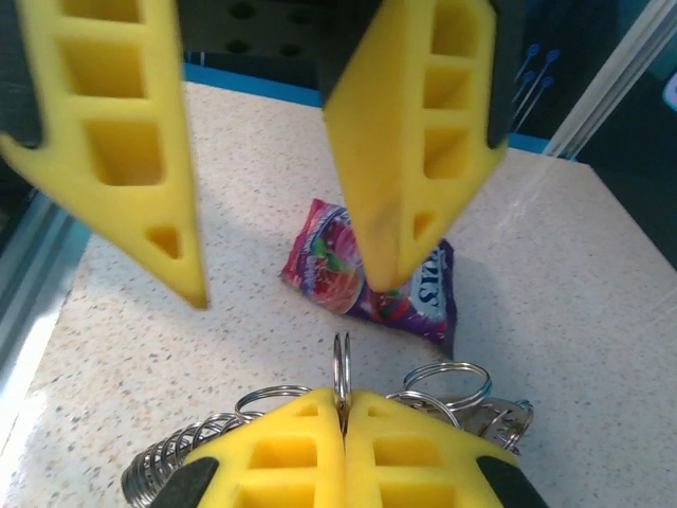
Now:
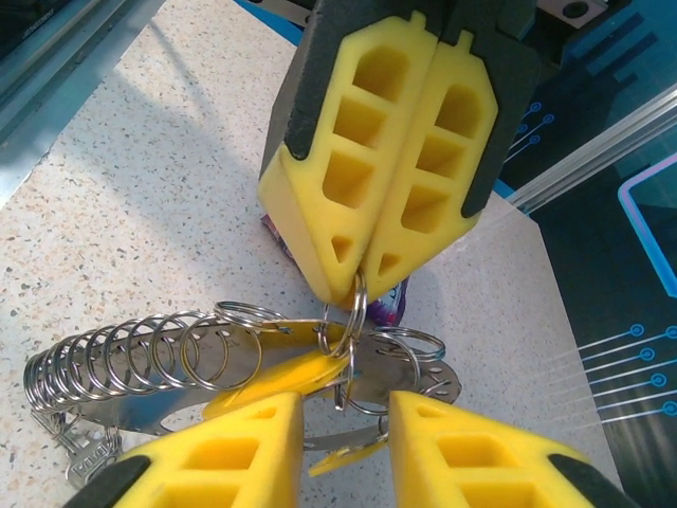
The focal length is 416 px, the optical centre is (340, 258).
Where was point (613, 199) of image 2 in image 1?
[660, 106]
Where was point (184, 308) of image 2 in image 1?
[225, 390]
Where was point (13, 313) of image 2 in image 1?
[70, 449]
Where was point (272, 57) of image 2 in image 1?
[251, 119]
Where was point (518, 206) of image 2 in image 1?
[559, 155]
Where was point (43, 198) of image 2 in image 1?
[75, 332]
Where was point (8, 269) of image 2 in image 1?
[58, 408]
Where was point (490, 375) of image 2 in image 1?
[580, 348]
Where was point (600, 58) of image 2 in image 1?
out of view
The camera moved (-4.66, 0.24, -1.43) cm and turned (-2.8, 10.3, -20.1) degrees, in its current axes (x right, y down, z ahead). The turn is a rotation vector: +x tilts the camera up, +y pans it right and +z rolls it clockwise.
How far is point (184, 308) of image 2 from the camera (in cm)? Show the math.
Same point in image 1: (225, 390)
Lens distortion: small
With the camera's turn undone = (225, 390) rotated by (2.8, -10.3, 20.1) degrees = (104, 314)
Shift in x = 104 - 184 = -80 px
Pixels from centre = 104 - 340 = -236 px
Depth = (focal length · move right - pixels from centre · move ahead) / shift = (416 · (-4.66) - (-236) · (-1.43)) / (-80) = (-1938.56 - 337.48) / (-80) = -2276.04 / (-80) = 28.5 cm
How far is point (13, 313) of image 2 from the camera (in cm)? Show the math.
Same point in image 1: (70, 449)
Lens distortion: small
With the camera's turn undone = (70, 449) rotated by (2.8, -10.3, 20.1) degrees = (-102, 322)
Shift in x = -102 - 13 = -115 px
Pixels from centre = -102 - 340 = -442 px
Depth = (focal length · move right - pixels from centre · move ahead) / shift = (416 · (-4.66) - (-442) · (-1.43)) / (-115) = (-1938.56 - 632.06) / (-115) = -2570.62 / (-115) = 22.4 cm
